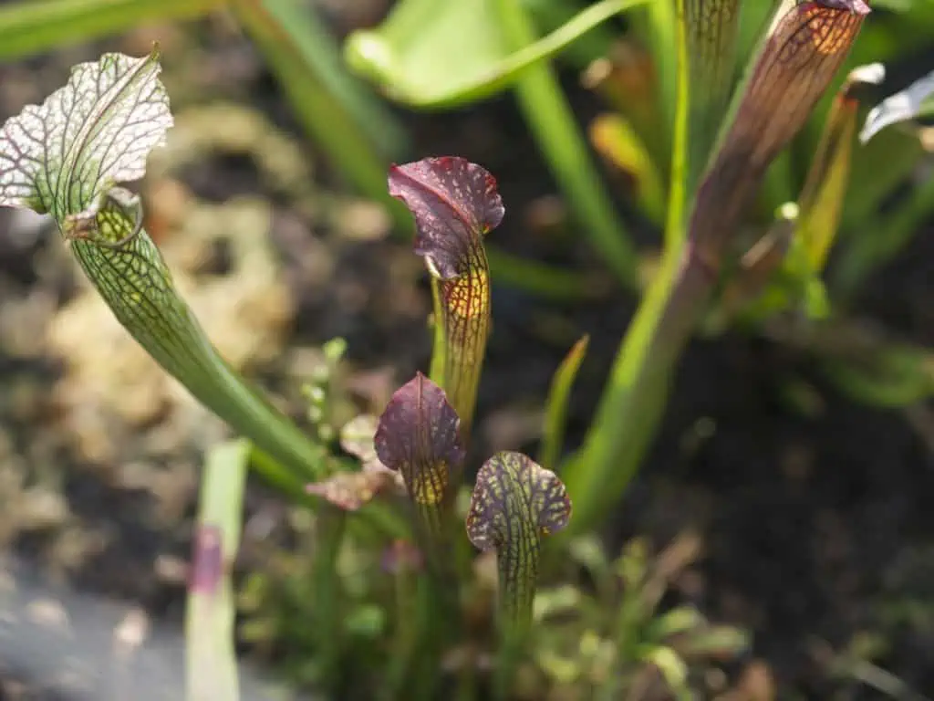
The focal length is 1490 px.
<question>I'm curious how wide the pitcher plant tube at (453, 266) is. No need to be exact.</question>
<answer>2 cm</answer>
<question>Range to the pitcher plant tube at (453, 266)? No need to be exact.</question>
<answer>42 cm</answer>
